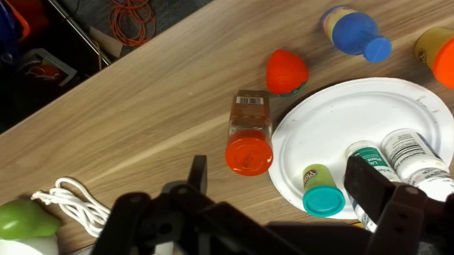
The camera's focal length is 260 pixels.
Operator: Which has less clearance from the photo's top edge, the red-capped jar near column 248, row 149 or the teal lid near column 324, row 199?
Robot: The red-capped jar
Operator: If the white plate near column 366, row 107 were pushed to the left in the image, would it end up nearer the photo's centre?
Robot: Yes
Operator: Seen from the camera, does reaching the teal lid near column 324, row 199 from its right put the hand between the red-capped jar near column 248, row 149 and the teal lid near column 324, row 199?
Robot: No
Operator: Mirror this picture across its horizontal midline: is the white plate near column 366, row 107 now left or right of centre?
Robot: Right
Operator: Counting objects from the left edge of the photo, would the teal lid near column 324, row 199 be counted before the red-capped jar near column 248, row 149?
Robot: No
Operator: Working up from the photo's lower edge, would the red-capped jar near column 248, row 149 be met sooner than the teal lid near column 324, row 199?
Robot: No
